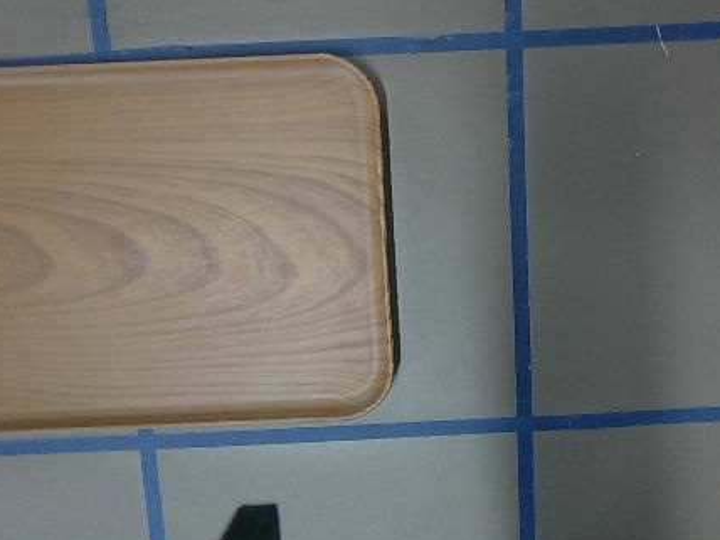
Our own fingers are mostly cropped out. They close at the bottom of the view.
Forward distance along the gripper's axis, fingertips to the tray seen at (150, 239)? 12.7 in.
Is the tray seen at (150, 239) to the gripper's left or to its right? Left.
